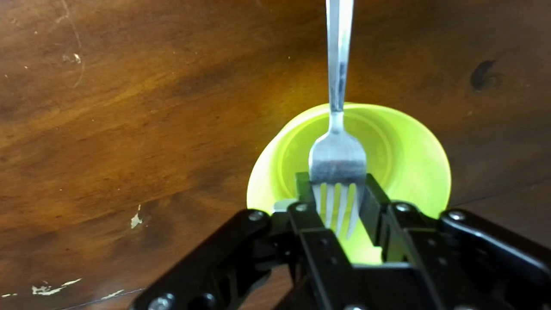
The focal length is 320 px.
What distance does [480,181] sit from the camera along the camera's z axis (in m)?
0.237

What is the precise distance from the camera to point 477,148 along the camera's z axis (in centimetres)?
22.6

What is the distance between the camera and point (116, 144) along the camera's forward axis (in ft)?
0.721

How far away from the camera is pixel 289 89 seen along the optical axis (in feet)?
0.678

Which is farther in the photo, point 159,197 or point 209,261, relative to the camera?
point 159,197

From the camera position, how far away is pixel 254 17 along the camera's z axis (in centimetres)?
18.7

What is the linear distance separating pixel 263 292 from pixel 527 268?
0.224 metres

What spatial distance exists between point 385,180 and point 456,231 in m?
0.112

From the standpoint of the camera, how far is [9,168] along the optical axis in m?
0.226

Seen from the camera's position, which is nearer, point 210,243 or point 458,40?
point 210,243

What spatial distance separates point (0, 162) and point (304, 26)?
0.756 ft

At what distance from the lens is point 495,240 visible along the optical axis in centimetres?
10.4

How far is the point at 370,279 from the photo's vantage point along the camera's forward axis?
90 millimetres

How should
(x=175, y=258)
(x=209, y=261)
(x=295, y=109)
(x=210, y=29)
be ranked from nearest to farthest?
(x=209, y=261), (x=210, y=29), (x=295, y=109), (x=175, y=258)

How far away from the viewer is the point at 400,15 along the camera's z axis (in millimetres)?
189

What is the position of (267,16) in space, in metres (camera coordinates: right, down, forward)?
(-0.006, -0.084, 0.187)

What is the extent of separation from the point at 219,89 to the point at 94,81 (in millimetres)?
79

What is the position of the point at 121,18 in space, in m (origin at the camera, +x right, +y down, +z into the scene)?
(-0.092, -0.081, 0.186)

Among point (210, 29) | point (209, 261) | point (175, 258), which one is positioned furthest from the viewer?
point (175, 258)

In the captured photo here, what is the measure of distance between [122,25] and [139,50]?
16mm

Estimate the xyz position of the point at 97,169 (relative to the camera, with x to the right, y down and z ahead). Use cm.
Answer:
(-13.0, 0.9, 22.8)

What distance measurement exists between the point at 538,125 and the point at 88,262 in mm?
360

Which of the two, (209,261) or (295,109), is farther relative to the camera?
(295,109)
